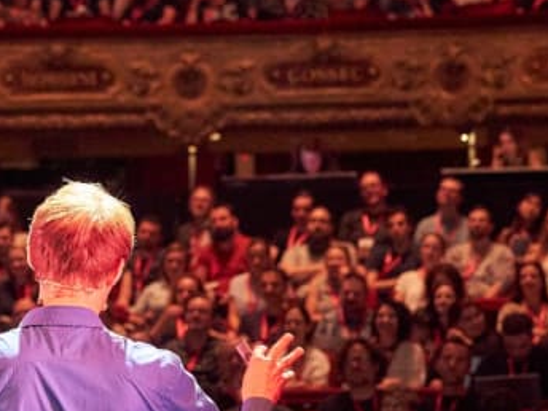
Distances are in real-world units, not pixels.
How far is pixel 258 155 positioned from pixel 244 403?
11828 mm

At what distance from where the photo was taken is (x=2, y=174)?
1438 centimetres

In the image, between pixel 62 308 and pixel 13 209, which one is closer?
pixel 62 308

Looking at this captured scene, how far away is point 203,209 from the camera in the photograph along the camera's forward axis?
984 cm

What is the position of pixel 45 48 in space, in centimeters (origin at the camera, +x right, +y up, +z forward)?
(-154, 106, 1168)

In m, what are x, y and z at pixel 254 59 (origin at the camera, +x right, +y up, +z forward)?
(-0.14, 0.99, 11.79)

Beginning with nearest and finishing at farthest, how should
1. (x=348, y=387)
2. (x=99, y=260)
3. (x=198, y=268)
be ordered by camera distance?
(x=99, y=260), (x=348, y=387), (x=198, y=268)

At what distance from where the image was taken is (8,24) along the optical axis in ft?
38.3

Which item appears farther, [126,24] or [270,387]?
[126,24]

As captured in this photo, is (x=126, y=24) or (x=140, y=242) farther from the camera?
(x=126, y=24)

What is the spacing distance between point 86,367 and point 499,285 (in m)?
6.62

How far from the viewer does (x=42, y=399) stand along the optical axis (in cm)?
242

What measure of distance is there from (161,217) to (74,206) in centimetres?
835

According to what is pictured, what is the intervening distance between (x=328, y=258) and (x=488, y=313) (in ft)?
2.72

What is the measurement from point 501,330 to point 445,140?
544cm

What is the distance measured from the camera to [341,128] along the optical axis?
12.1 metres

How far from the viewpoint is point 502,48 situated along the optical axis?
11.7 metres

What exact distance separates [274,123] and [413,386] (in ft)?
15.3

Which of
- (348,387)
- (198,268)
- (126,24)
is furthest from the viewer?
(126,24)

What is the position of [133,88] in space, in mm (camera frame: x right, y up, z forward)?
(-961, 799, 11801)

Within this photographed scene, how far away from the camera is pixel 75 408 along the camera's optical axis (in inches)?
95.0

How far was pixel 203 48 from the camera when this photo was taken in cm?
1171

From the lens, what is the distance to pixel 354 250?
30.5ft
